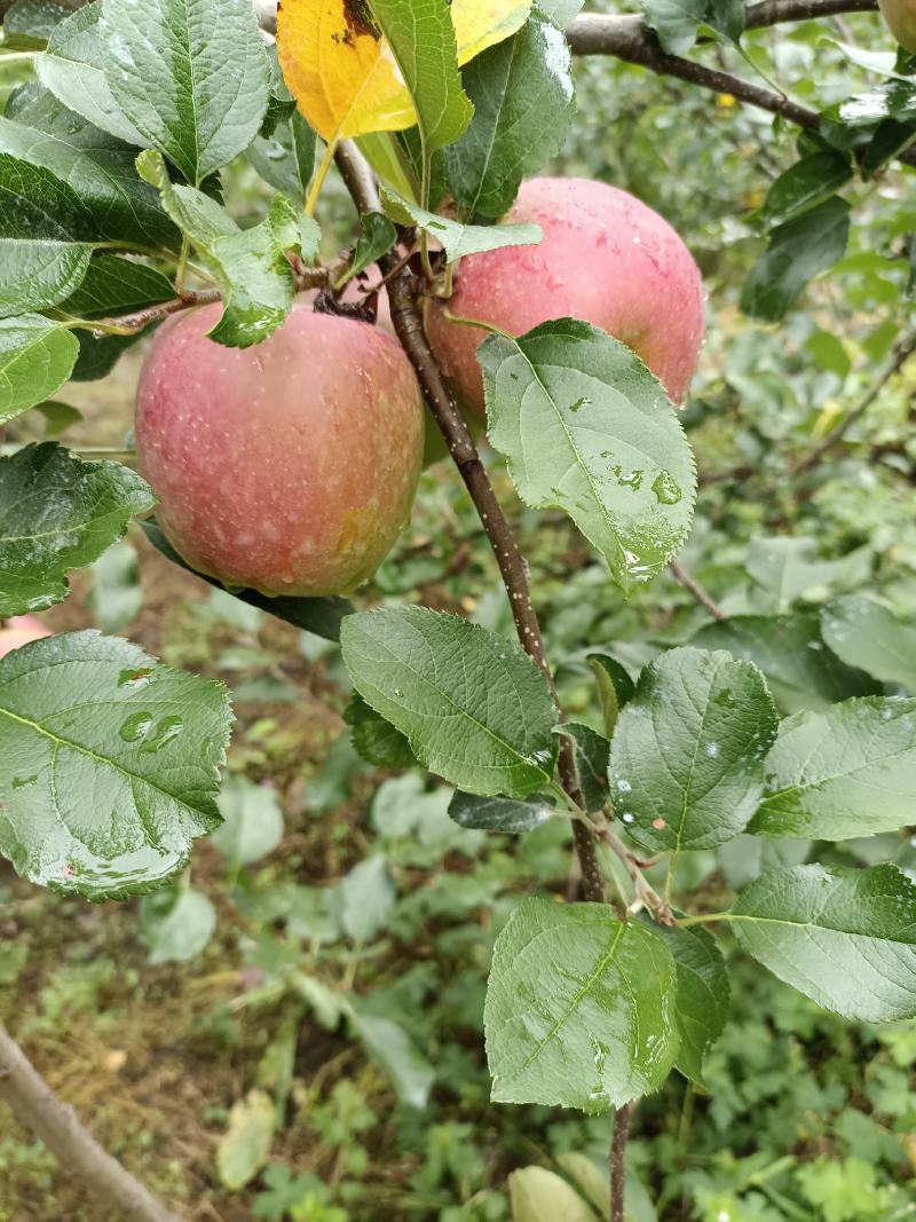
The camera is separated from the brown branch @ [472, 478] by 13 in.
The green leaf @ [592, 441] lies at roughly 12 in from the camera.
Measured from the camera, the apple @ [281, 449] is 13 in away.
